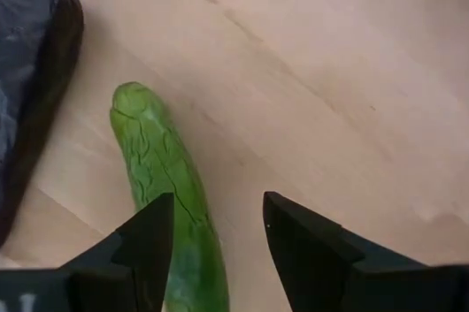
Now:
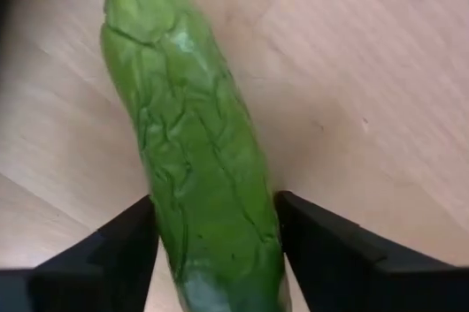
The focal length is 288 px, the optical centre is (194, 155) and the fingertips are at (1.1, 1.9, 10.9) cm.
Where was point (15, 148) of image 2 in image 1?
[56, 176]
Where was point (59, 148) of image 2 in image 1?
[83, 176]
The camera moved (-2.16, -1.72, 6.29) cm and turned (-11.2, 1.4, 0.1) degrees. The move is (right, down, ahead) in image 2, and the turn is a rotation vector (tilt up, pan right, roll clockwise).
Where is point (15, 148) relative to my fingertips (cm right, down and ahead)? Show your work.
Match in image 1: (56, 176)
Lens distortion: small
With the camera's turn undone = (56, 176) rotated by (11.2, -1.4, -0.1) degrees = (47, 120)
Parallax in x = 47 - 15 = 32 px
Pixels from centre = 47 - 194 = -147 px
Depth = (focal length × move right - pixels from centre × move ahead) / parallax = (288 × (-2.16) - (-147) × 6.29) / 32 = (-622.08 - (-924.63)) / 32 = 302.55 / 32 = 9.5 cm
Right of the camera = (x - centre x) × depth / focal length = (15 - 194) × 9.5 / 288 = -5.9 cm
Down from the camera = (y - centre y) × depth / focal length = (148 - 155) × 9.5 / 288 = -0.2 cm
From the fingertips = (right, down, depth) - fingertips = (-5.9, -0.2, 9.5) - (1.1, 1.9, 10.9) = (-7.0, -2.1, -1.4) cm
Between the fingers? no
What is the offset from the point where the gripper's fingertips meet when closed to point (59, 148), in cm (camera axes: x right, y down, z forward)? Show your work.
Match in image 1: (83, 176)
Lens distortion: small
With the camera's turn undone = (83, 176) rotated by (11.2, -1.4, -0.1) degrees = (74, 120)
Parallax in y = 120 - 148 = -28 px
Pixels from centre = 120 - 155 = -35 px
Depth = (focal length × move down - pixels from centre × move ahead) / parallax = (288 × (-1.72) - (-35) × 6.29) / (-28) = (-495.36 - (-220.15)) / (-28) = -275.21 / (-28) = 9.8 cm
Right of the camera = (x - centre x) × depth / focal length = (59 - 194) × 9.8 / 288 = -4.6 cm
Down from the camera = (y - centre y) × depth / focal length = (148 - 155) × 9.8 / 288 = -0.2 cm
From the fingertips = (right, down, depth) - fingertips = (-4.6, -0.2, 9.8) - (1.1, 1.9, 10.9) = (-5.7, -2.1, -1.1) cm
Between the fingers? no
